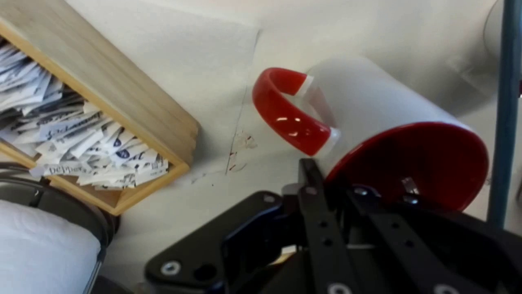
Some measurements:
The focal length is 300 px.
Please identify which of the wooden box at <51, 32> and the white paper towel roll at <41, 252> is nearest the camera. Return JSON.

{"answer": "wooden box"}

